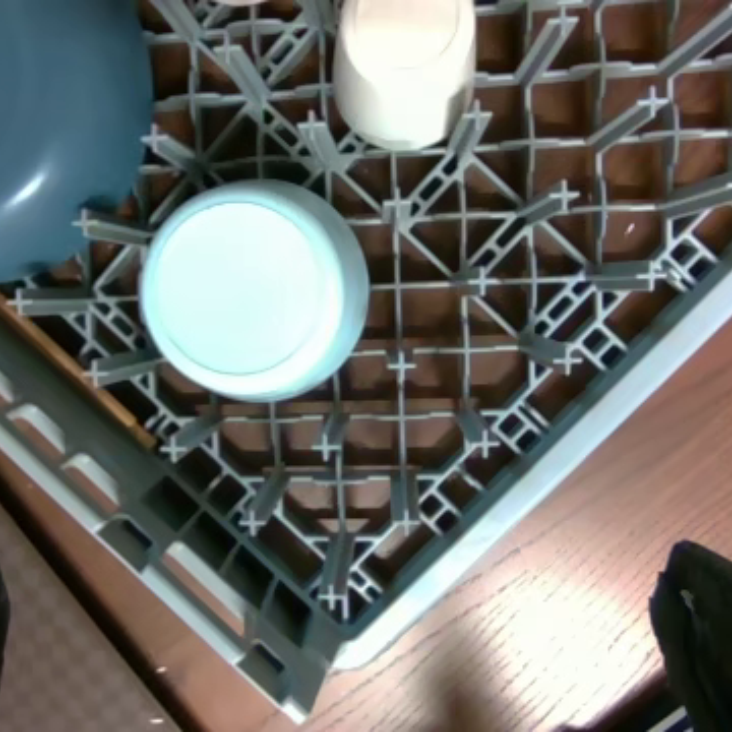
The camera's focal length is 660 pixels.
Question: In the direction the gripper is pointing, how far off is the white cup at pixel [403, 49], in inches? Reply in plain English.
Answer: The white cup at pixel [403, 49] lies ahead of the gripper tips, along the gripper axis, by 9.4in.

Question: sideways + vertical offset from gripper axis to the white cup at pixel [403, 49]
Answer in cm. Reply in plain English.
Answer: To line the gripper up with the white cup at pixel [403, 49] in its own frame, it should move 3.4cm to the right and 7.6cm up.

